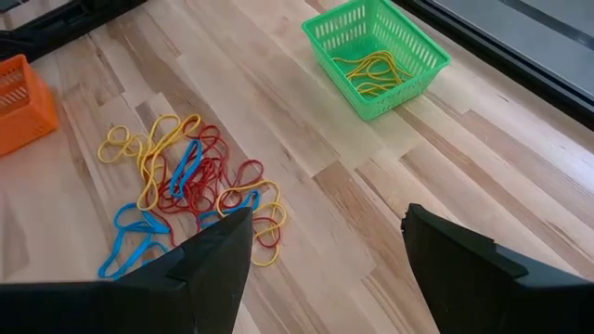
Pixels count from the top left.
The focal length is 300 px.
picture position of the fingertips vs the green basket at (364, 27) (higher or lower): Lower.
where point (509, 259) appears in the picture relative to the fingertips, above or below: Below.
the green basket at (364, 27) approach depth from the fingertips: 36.5 cm.
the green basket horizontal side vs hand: Right.
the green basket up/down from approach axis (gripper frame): Up: 9.2 cm.
